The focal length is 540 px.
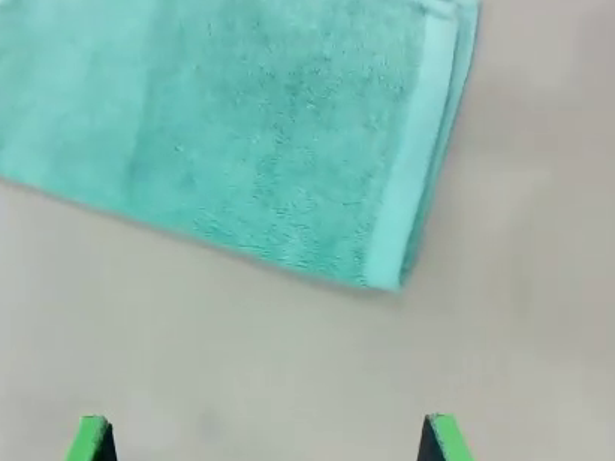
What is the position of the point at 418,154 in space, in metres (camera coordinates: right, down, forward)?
(0.061, -0.042, 0.292)

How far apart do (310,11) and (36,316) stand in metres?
0.299

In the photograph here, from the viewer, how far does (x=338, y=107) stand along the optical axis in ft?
0.984

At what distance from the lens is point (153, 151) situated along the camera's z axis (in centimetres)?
33.3

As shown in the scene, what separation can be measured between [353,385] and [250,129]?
0.165 meters

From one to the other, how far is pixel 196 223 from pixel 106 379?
144 mm

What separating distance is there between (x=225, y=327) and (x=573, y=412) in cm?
22.4

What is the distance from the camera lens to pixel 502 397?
0.295 m

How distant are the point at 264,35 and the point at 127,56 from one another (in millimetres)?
94

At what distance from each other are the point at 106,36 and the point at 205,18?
0.241 ft

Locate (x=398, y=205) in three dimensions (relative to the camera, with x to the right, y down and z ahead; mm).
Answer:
(51, -14, 298)

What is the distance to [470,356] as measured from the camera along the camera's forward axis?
29.8 cm

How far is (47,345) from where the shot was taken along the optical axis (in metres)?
0.383

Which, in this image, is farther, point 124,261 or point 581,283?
point 124,261

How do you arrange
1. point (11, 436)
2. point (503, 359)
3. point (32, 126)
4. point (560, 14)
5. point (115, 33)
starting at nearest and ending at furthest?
point (560, 14)
point (503, 359)
point (115, 33)
point (32, 126)
point (11, 436)

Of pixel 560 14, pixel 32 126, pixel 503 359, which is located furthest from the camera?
pixel 32 126

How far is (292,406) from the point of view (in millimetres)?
332

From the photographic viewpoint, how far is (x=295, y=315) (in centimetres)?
32.4

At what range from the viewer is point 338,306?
31.6 cm

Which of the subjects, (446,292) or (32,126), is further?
(32,126)

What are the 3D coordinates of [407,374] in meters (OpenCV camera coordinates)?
(0.060, 0.084, 0.309)

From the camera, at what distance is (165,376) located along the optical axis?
1.166 feet

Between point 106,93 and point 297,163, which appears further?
point 106,93
